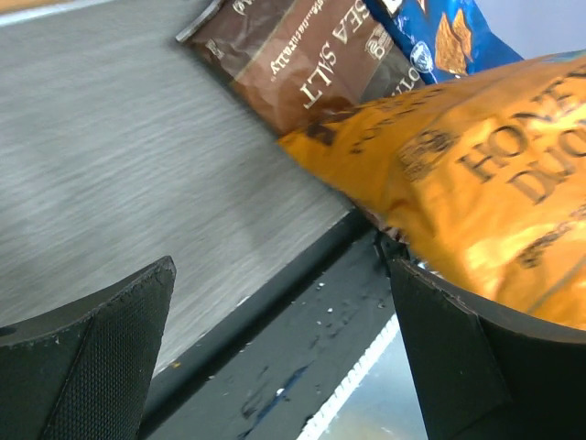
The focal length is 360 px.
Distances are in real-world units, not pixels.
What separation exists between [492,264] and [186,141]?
8.07 inches

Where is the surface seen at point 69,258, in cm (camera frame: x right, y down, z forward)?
(-13.0, 2.1, 20.6)

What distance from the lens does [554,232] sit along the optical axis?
0.542ft

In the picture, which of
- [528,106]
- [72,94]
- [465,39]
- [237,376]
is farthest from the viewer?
[465,39]

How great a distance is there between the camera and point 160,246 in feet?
0.792

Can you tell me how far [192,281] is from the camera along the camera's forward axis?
25.6cm

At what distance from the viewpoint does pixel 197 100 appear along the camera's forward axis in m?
0.260

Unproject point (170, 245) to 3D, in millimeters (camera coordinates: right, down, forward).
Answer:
(-84, 16, 246)

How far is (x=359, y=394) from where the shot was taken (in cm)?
36.9

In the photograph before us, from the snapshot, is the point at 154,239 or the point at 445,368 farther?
the point at 154,239

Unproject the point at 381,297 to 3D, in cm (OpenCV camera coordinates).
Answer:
(9.6, 8.3, 39.5)

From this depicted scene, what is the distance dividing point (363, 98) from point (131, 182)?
0.707 ft

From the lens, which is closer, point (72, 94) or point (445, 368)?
point (445, 368)

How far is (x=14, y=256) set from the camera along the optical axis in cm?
18.9

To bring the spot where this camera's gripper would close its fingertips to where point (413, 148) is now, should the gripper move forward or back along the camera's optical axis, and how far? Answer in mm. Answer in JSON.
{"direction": "forward", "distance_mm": 43}

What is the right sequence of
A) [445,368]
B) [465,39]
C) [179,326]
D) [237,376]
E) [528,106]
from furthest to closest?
[465,39] → [237,376] → [179,326] → [528,106] → [445,368]

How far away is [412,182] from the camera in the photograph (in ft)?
0.600

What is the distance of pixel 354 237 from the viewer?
1.244ft

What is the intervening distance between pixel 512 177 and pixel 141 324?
0.176 m

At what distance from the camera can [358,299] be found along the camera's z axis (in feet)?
1.216

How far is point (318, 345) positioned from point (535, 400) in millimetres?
280

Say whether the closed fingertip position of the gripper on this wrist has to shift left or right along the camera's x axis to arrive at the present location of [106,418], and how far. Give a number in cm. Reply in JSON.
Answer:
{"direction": "left", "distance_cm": 4.5}

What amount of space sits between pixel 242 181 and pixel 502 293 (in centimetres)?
19.4

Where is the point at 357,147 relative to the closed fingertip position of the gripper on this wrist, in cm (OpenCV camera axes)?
(4.3, -6.5, 7.6)

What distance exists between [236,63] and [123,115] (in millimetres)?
86

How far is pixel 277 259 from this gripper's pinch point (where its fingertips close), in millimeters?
158

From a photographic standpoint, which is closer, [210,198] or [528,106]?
[528,106]
